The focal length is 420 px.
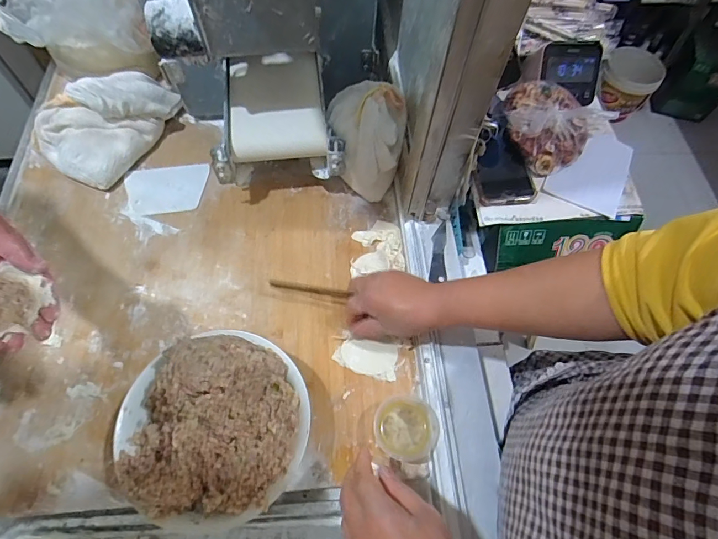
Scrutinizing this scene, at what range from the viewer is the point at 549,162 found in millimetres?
602

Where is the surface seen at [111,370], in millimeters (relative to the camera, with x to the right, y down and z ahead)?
(-308, 125, 517)

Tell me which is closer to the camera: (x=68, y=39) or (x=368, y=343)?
(x=368, y=343)

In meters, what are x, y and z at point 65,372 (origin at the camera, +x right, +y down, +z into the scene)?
(-0.361, 0.127, 0.513)

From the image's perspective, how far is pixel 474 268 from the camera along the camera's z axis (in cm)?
63.0

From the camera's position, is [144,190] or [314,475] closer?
[314,475]

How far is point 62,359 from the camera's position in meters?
0.52

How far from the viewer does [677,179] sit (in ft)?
5.83

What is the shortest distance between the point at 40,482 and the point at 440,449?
44.4 cm

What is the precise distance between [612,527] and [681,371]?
98mm

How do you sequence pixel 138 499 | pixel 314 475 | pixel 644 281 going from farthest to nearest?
pixel 314 475 > pixel 138 499 > pixel 644 281

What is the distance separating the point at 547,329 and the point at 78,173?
0.66 meters

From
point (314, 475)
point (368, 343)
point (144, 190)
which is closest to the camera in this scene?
point (314, 475)

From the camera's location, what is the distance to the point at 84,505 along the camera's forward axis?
0.45 m

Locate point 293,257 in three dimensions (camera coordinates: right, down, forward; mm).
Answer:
(-94, -17, 595)

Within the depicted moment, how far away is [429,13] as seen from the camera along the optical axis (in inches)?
17.69

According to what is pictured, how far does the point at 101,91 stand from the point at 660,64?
201.9cm

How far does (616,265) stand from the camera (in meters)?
0.36

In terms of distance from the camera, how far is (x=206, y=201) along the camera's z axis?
634mm

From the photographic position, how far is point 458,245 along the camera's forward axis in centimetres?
60.0

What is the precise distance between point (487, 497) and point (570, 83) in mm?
608

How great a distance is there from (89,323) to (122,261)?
0.09 meters

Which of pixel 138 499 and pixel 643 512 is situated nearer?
pixel 643 512
